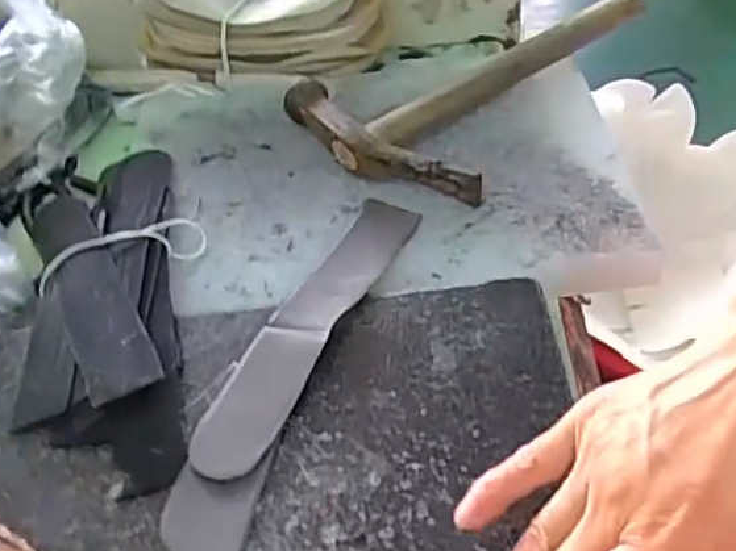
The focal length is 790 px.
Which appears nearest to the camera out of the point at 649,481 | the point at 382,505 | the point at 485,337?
the point at 649,481

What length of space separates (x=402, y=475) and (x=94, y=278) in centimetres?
19.3

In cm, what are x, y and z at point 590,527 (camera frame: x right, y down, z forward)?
(7.3, 8.3, 26.2)

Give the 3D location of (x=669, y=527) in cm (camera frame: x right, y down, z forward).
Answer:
(9.2, 7.7, 24.3)

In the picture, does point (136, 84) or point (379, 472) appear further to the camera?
point (136, 84)

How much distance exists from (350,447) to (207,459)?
2.44 inches

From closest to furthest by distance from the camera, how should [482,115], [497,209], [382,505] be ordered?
[382,505] < [497,209] < [482,115]

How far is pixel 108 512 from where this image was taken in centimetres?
33.5

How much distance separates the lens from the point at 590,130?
472mm

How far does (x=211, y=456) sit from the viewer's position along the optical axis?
341mm

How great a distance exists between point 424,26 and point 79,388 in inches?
14.46

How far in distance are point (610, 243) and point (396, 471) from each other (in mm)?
170

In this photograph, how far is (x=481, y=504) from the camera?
0.961ft

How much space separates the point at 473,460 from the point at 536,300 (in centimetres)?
9.4

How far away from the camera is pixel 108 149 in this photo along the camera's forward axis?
1.792 ft

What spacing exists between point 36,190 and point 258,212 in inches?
6.35

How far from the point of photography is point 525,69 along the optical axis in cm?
50.6

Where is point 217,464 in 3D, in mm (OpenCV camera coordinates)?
(-64, 81, 339)

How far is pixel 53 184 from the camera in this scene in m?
0.513

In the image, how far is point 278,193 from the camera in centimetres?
46.3

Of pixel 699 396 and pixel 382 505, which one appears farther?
pixel 382 505

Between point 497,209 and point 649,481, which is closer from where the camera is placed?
point 649,481

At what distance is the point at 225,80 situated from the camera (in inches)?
21.04
